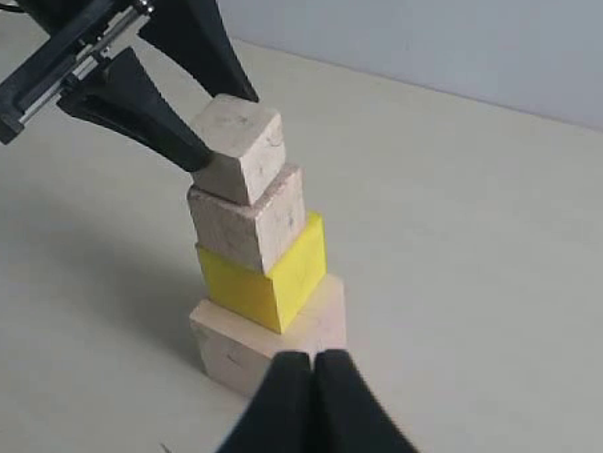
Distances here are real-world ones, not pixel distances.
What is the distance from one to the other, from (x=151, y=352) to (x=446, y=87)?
0.440 metres

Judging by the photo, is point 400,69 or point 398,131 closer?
point 398,131

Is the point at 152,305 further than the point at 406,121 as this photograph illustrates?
No

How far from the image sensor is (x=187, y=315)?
0.564m

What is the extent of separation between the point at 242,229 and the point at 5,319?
31.5 centimetres

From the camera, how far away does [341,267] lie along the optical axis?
584mm

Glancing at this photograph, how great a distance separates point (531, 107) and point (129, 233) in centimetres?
44.0

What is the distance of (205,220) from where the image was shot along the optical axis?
0.390m

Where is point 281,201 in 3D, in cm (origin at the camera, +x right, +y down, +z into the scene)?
(-1.2, -1.4, 37.9)

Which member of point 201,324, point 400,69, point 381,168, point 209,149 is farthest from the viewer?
point 400,69

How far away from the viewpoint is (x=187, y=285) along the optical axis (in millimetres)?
588

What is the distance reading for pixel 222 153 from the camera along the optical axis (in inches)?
13.39

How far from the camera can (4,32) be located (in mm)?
940

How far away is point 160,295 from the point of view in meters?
0.583

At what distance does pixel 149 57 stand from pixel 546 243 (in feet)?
1.825

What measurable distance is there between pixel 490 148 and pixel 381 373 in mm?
291

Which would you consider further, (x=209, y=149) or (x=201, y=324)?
(x=201, y=324)

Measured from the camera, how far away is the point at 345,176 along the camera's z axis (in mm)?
668

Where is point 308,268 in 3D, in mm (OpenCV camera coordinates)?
(4, 28, 437)

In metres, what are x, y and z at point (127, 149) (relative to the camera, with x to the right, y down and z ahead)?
(-0.195, -0.085, 0.733)

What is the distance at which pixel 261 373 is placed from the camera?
0.456m

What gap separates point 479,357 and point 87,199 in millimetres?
419

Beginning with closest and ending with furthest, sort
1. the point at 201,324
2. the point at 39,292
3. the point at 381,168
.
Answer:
1. the point at 201,324
2. the point at 39,292
3. the point at 381,168
